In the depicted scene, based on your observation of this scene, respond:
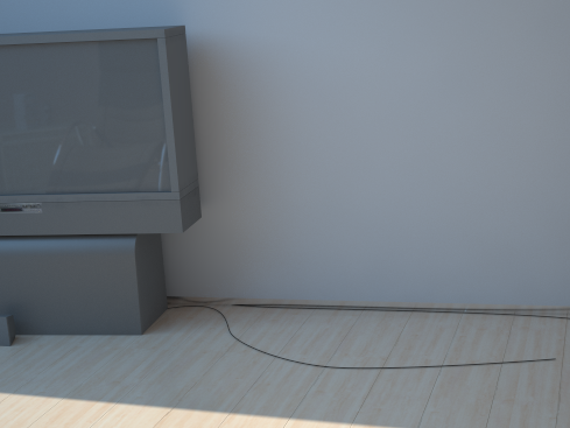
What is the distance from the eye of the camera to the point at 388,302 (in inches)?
202

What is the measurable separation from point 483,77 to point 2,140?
90.2 inches

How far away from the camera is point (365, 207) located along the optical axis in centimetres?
506

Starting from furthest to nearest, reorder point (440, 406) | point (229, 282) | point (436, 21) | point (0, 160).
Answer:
point (229, 282), point (0, 160), point (436, 21), point (440, 406)

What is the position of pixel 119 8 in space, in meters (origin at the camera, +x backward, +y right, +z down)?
(-5.19, -0.82, -1.02)

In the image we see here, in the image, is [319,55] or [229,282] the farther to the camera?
[229,282]

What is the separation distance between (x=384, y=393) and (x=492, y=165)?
1.31m

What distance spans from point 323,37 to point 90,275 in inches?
62.8

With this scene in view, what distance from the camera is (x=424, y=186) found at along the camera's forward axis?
16.2ft

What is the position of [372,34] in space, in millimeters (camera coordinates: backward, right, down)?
(-4847, 413, -846)

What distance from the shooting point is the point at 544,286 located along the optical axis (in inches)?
192

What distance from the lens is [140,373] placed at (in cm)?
455

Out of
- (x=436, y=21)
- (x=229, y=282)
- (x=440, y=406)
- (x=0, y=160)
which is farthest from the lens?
(x=229, y=282)

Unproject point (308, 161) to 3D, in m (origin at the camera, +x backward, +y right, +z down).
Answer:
(-5.09, 0.12, -0.26)

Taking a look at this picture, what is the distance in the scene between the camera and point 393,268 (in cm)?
509

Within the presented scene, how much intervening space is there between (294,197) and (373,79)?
0.72 metres

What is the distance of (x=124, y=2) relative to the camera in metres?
5.18

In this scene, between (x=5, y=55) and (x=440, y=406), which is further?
(x=5, y=55)

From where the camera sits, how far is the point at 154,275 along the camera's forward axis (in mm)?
5228

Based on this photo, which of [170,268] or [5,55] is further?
[170,268]

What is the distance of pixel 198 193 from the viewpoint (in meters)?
5.18

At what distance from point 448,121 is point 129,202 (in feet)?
5.09

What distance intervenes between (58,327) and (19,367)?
0.43 meters
